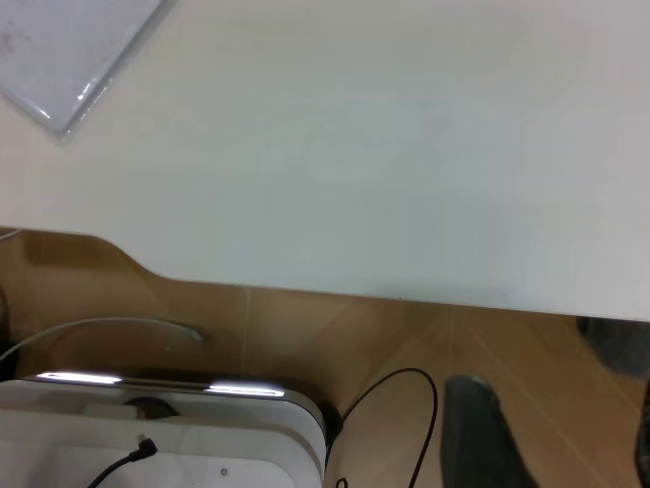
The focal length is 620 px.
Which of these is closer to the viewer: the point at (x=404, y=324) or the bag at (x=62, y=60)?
The bag at (x=62, y=60)
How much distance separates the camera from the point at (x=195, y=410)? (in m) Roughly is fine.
~0.84 meters
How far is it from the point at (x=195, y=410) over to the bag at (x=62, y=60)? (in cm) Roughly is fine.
~55 centimeters
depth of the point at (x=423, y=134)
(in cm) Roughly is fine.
~42 centimeters
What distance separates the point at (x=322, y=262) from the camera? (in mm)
~415 millimeters
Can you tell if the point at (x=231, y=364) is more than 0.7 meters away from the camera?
Yes
